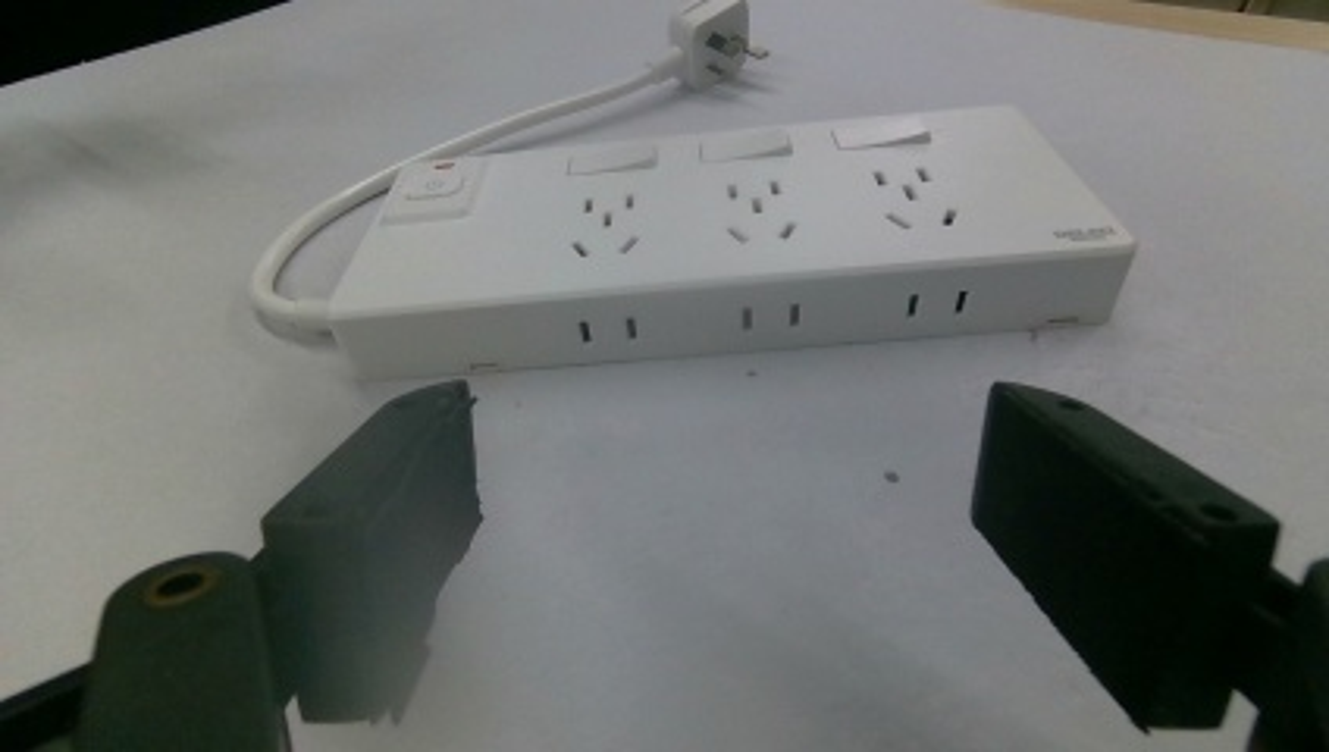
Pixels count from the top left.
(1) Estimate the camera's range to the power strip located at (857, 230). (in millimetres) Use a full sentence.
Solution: Looking through the camera, the power strip located at (857, 230) is about 185 millimetres away.
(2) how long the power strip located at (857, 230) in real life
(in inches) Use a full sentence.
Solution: A ruler laid along the power strip located at (857, 230) would read about 8.3 inches.
